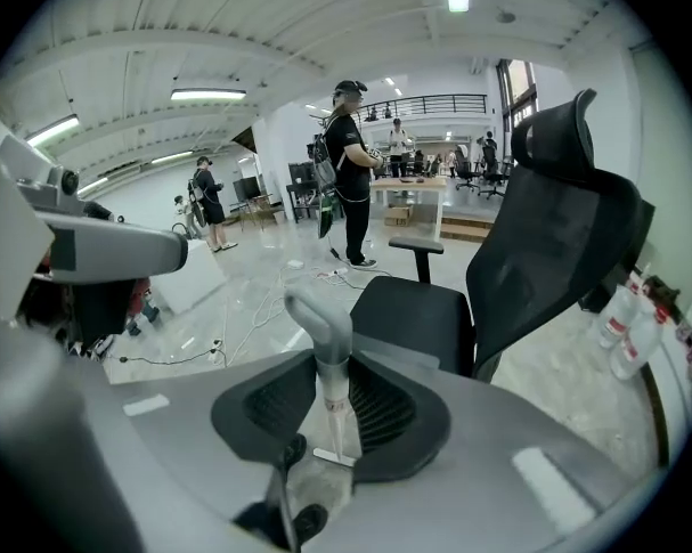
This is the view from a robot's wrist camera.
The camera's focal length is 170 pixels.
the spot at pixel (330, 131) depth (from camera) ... 101.9 cm
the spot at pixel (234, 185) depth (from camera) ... 318.5 cm
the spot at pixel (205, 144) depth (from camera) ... 335.1 cm
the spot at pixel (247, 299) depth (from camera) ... 160.3 cm
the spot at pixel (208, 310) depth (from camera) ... 150.1 cm
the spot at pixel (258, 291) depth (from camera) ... 170.5 cm
